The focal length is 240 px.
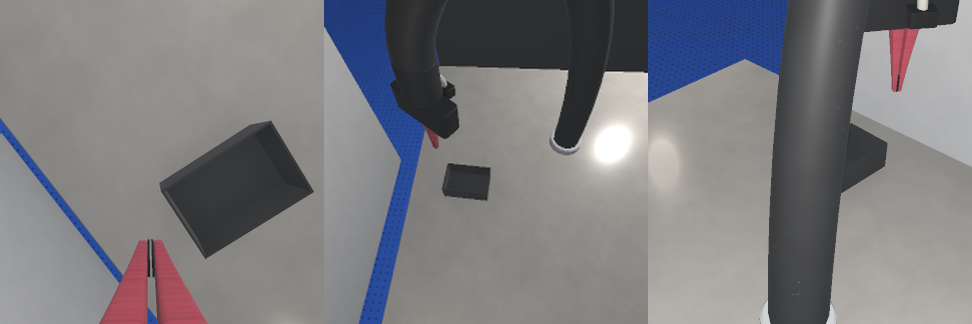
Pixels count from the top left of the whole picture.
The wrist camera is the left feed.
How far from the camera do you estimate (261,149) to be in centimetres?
25.8

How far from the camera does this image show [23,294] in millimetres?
569

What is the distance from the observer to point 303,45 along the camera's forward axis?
25.5 cm

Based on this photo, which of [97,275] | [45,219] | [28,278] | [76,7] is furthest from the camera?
[97,275]

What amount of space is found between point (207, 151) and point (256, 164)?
54 mm

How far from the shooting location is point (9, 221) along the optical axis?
680mm

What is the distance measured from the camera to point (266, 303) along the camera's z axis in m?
0.28

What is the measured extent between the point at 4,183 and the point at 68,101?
26.92 inches

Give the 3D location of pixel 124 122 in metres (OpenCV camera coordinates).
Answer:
(-0.040, -0.042, 0.253)

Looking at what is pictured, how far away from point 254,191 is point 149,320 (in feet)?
3.39

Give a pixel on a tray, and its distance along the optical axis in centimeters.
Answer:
(235, 187), 26.1 centimeters

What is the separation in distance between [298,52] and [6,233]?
2.492 feet

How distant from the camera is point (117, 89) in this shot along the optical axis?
9.84 inches

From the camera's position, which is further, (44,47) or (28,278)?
(28,278)

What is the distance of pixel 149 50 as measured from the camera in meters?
0.25

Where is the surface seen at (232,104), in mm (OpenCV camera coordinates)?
(75, -61, 256)

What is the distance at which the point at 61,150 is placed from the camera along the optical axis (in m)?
0.25

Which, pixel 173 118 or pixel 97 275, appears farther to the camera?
pixel 97 275
